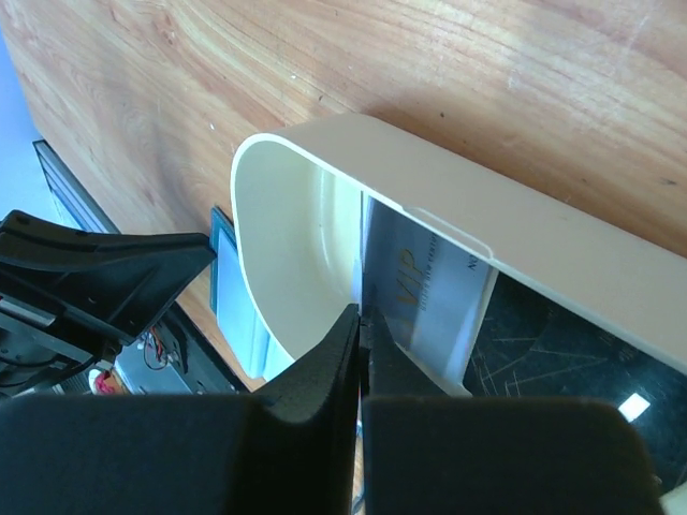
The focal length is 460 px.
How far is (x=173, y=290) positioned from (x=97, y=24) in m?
0.19

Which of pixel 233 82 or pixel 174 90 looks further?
pixel 174 90

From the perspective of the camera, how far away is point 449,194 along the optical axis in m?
0.12

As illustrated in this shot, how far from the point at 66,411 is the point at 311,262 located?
0.17 metres

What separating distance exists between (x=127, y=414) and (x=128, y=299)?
31.3 cm

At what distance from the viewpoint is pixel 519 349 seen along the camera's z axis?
14.7 centimetres

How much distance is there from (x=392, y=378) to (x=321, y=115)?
133 millimetres

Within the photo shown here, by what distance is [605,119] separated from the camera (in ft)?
0.35

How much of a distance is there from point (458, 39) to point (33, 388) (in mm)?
364

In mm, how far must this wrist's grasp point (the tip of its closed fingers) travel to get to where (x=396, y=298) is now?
25

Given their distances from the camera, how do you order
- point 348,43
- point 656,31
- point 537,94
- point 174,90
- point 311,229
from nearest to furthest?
point 656,31
point 537,94
point 348,43
point 311,229
point 174,90

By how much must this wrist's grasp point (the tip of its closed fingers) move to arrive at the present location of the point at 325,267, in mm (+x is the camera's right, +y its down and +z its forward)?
(-15, -14, 62)

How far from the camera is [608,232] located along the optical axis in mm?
110

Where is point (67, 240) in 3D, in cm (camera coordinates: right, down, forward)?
(-17.4, -1.1, 30.7)

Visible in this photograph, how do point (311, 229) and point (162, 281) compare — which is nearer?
point (311, 229)

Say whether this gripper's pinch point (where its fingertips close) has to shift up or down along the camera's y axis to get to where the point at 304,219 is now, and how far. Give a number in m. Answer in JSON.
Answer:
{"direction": "up", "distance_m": 0.035}

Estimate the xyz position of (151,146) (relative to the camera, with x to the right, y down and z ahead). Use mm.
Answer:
(-139, -81, 349)

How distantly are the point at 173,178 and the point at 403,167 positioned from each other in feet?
0.84

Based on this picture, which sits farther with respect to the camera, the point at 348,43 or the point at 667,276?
the point at 348,43

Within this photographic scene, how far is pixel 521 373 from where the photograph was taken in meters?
0.15

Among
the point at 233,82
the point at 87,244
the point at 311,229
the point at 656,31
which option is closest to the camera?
the point at 656,31

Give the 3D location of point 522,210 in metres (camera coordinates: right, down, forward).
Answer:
(0.046, -0.012, 0.115)

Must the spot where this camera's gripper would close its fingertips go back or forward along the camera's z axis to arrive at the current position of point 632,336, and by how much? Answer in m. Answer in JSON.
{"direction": "back", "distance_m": 0.064}

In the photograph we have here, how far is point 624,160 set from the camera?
0.355ft

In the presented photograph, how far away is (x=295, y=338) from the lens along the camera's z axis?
0.663 feet

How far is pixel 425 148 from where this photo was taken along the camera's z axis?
0.14m

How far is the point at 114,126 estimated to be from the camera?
39.3 cm
